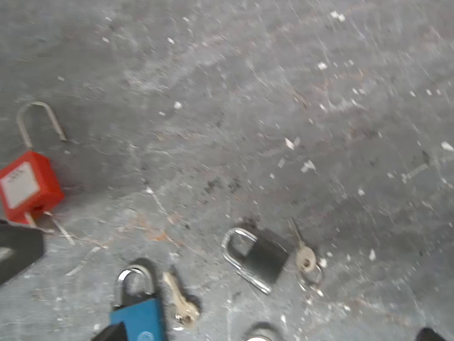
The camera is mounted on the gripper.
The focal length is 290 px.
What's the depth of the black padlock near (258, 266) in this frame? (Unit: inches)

That's 8.5 inches.

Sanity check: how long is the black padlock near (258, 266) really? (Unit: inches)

Maybe 2.0 inches.

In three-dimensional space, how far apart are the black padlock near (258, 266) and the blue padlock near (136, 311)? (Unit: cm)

Straight line: 9.4 centimeters.

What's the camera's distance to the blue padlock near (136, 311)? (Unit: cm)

Depth: 21.6 centimeters.

